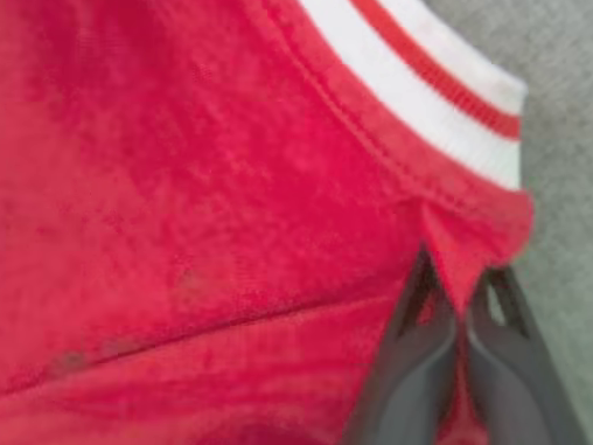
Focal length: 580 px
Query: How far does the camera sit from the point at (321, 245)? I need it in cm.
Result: 10.2
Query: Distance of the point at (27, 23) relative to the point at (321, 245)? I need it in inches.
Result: 2.6
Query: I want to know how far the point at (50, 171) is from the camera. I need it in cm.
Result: 11.4
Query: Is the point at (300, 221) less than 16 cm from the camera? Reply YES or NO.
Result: YES
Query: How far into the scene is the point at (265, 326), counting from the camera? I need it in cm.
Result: 10.5
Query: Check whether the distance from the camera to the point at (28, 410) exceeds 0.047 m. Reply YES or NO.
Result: YES
